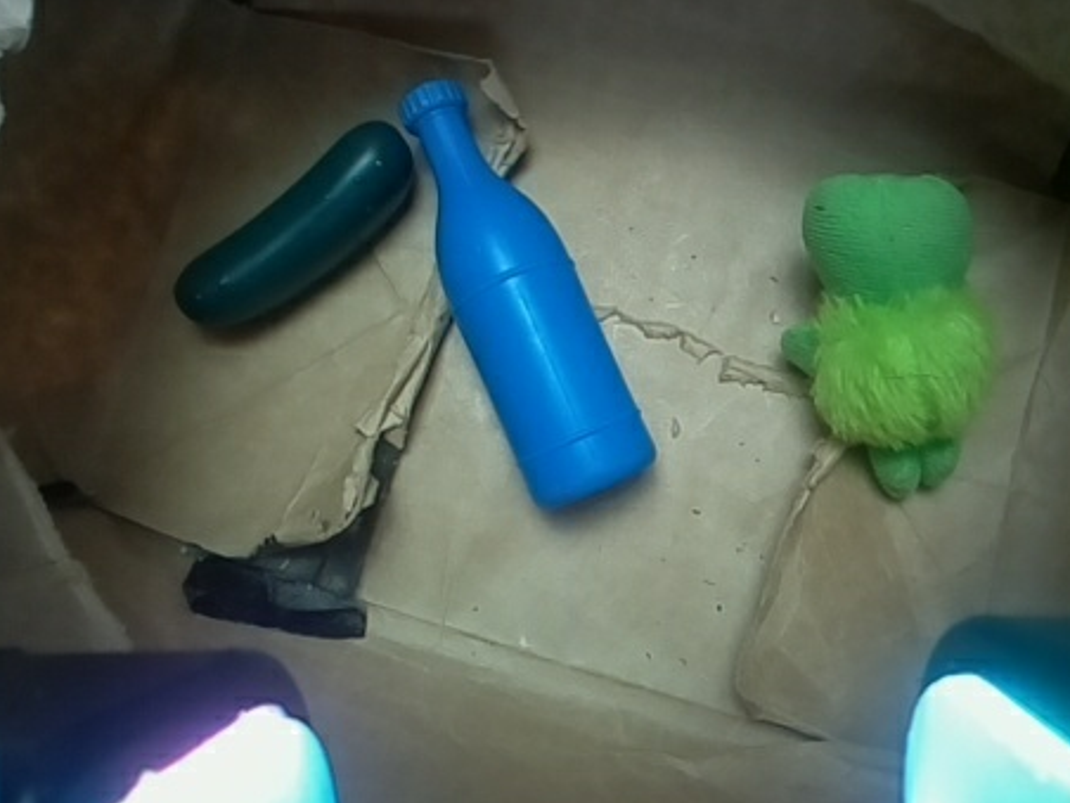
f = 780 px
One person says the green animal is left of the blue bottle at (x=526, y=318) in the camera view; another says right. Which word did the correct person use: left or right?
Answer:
right
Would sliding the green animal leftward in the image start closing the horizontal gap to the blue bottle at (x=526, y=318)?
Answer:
yes
